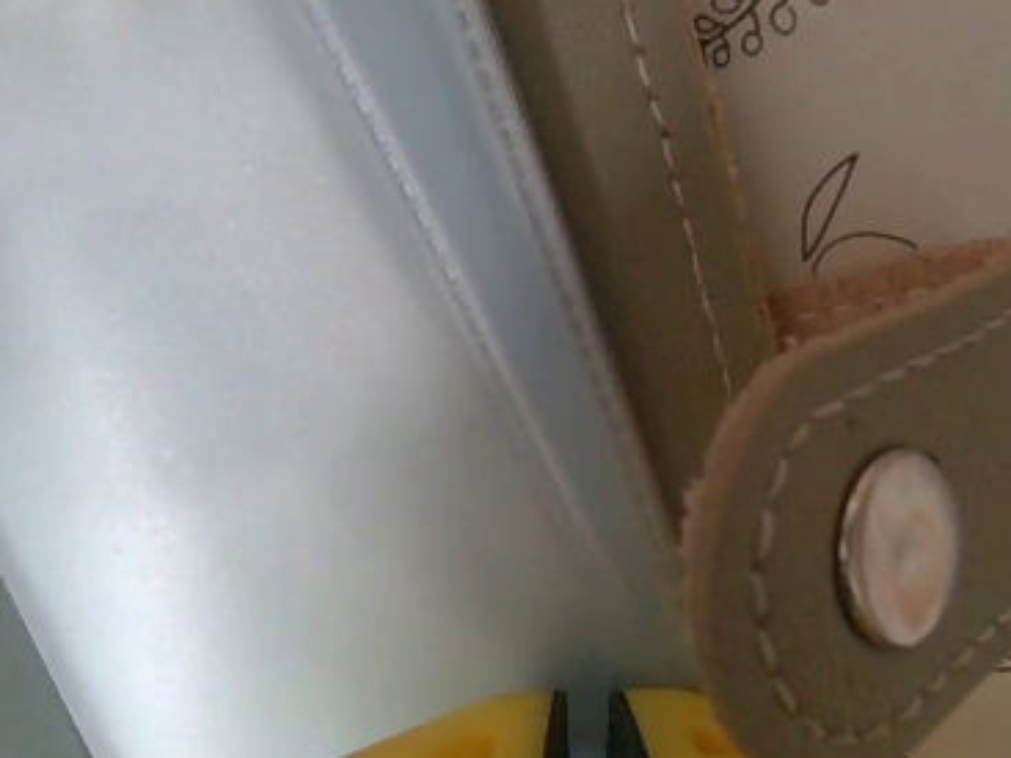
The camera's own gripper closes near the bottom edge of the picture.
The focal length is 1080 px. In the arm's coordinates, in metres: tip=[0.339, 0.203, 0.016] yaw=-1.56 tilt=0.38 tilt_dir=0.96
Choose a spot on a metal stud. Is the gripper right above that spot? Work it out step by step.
Metal stud: pixel (891, 536)
Spot straight below the gripper: (594, 737)
Error right in the picture ≈ 0.023 m
Error up in the picture ≈ 0.030 m
Picture right, in the arm's axes = (cos(yaw), sin(yaw)) = (cos(-1.56), sin(-1.56)) = (0.011, -1.000)
Picture up, in the arm's axes = (-sin(yaw), cos(yaw)) = (1.000, 0.011)
Move = error right × picture right + error up × picture up = 0.023 × (0.011, -1.000) + 0.030 × (1.000, 0.011) = (0.030, -0.023) m
Target = tip + move = (0.339, 0.203) + (0.030, -0.023) = (0.369, 0.180) m
Length of the move = √(0.030² + (-0.023)²) = 0.038 m
Lined up (within 0.02 m)? 0.038 ≥ 0.02, so no
